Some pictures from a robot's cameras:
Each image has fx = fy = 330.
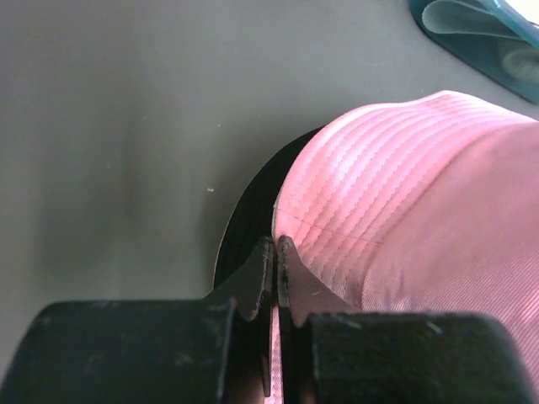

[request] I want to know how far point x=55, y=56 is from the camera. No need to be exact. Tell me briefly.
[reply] That's 20 centimeters.
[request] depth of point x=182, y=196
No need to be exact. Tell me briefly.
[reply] Approximately 23 centimeters.
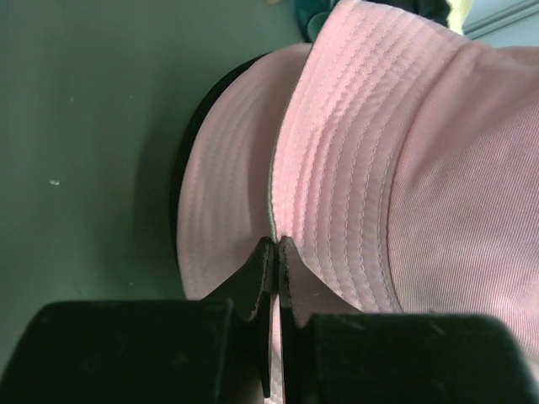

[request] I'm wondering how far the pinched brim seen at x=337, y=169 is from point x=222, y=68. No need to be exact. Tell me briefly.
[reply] ~18 centimeters
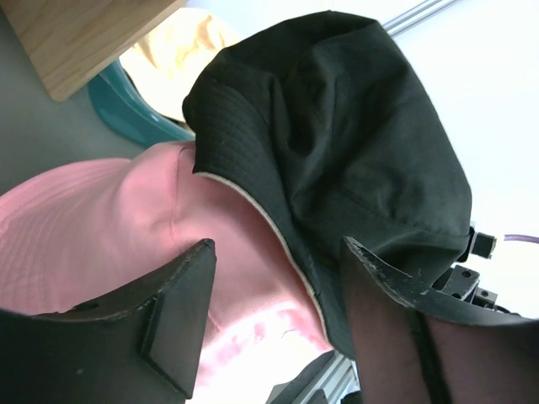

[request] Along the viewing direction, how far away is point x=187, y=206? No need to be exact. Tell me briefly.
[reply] It's roughly 17 centimeters from the lens.
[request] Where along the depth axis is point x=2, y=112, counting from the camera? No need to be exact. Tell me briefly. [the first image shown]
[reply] Close to 19 centimeters.
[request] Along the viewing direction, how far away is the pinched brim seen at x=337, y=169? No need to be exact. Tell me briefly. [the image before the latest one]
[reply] It's about 15 centimeters away.
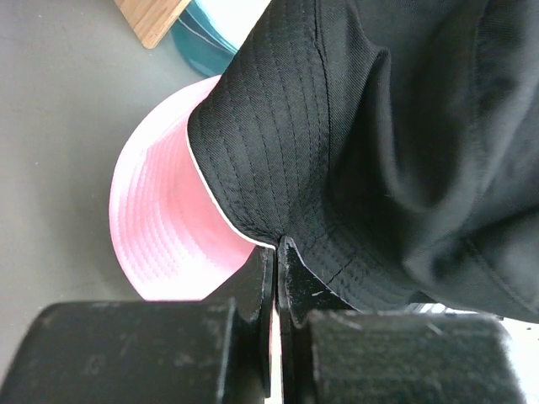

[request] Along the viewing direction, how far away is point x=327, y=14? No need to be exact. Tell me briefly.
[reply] Roughly 13 centimeters from the viewpoint.
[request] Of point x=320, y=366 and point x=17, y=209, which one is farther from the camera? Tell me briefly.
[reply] Point x=17, y=209 is the more distant one.
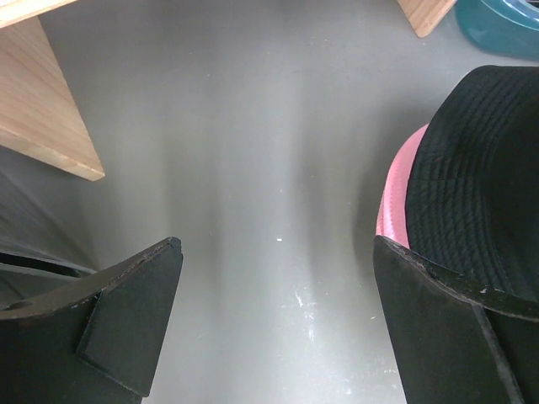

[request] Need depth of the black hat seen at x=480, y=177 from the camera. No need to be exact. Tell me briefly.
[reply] 20 centimeters from the camera.
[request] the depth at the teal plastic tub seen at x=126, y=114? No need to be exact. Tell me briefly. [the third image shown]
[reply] Maybe 40 centimeters.
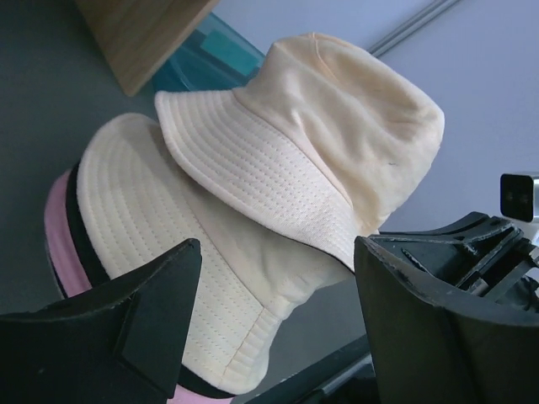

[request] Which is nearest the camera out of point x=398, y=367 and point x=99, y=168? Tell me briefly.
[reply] Point x=398, y=367 sits closer.
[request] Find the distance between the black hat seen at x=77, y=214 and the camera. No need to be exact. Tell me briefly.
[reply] It's roughly 20 centimeters from the lens.
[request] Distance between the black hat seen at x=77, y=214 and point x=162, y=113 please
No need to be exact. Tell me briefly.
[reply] Roughly 9 centimeters.
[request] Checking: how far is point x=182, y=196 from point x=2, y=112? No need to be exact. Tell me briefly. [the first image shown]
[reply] It comes to 11 centimeters.
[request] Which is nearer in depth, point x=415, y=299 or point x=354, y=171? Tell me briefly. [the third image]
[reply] Point x=415, y=299, I think.
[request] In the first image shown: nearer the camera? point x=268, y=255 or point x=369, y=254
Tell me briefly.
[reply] Should be point x=268, y=255.
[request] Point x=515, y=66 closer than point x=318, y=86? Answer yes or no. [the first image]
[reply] No
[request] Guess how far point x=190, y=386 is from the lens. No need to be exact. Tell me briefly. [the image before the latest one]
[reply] 31 centimeters or so.
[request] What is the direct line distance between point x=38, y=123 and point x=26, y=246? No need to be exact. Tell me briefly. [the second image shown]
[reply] Around 6 centimeters.
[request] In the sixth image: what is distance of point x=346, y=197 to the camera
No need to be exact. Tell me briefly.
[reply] 22 centimeters, roughly.
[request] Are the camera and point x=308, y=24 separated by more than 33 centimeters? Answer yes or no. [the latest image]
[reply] Yes
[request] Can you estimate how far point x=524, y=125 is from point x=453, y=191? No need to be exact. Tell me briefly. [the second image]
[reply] My estimate is 3 centimeters.
